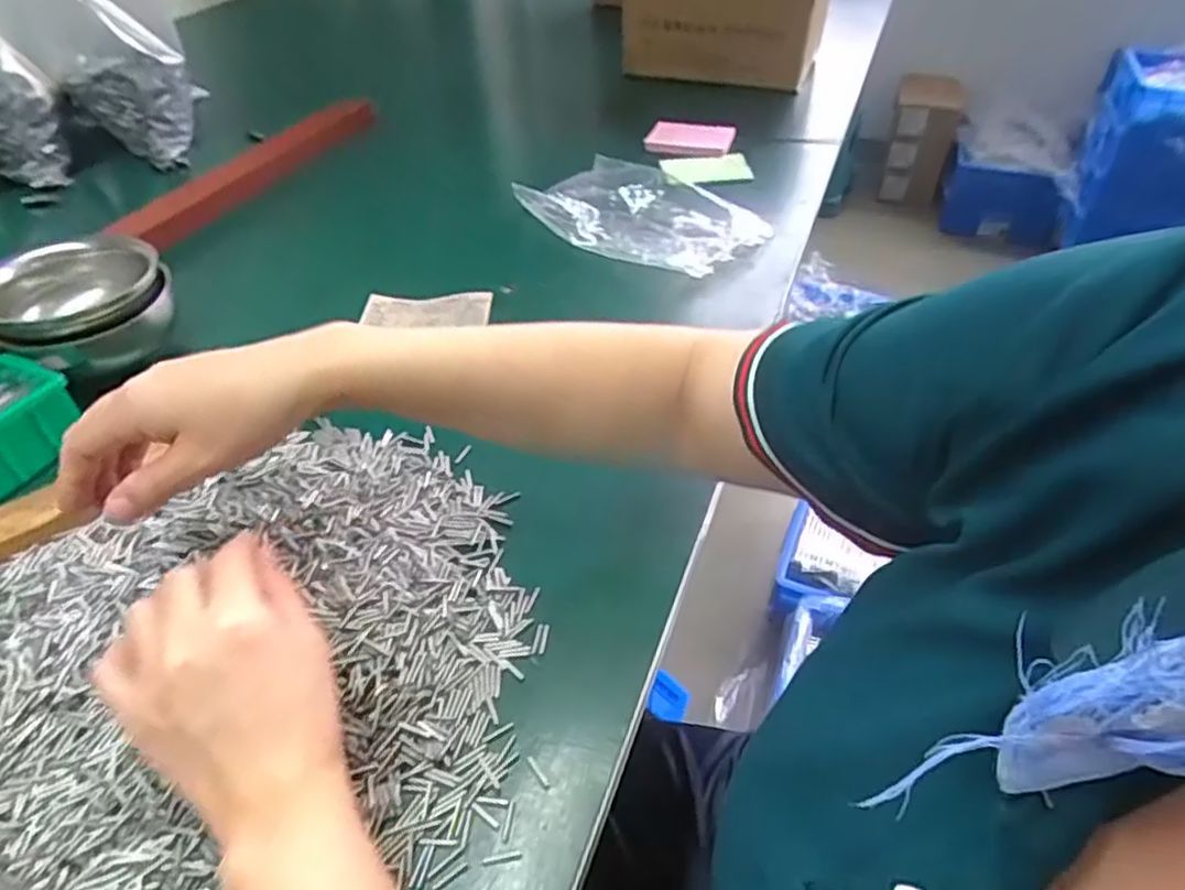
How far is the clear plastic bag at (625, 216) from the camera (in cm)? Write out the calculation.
Edges: (515, 182), (764, 244)
True size ≈ 26.6 cm
Apparent size = √((764 − 515)² + (244 − 182)²) = 257 px
Focal length ≈ 740 px
Distance from the camera = focal length × true size / apparent size = 740 × 26.6 / 257 = 76.6 cm
